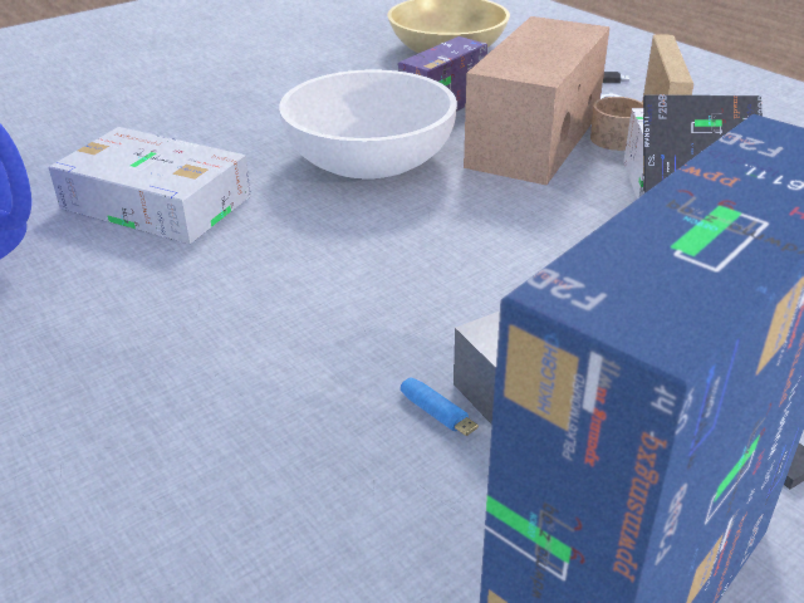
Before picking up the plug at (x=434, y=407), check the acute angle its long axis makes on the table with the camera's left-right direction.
47°
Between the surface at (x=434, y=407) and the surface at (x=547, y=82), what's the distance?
247 millimeters
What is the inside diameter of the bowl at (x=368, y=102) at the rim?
109 millimeters
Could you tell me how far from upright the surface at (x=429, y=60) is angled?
89°
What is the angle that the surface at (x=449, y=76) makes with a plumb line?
0°
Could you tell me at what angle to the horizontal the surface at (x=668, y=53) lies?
1°
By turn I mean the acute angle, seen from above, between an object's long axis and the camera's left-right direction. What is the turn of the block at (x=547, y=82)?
64°
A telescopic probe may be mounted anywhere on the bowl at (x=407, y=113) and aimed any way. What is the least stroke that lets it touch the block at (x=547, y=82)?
6 millimeters
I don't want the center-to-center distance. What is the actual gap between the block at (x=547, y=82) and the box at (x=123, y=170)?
144 millimeters
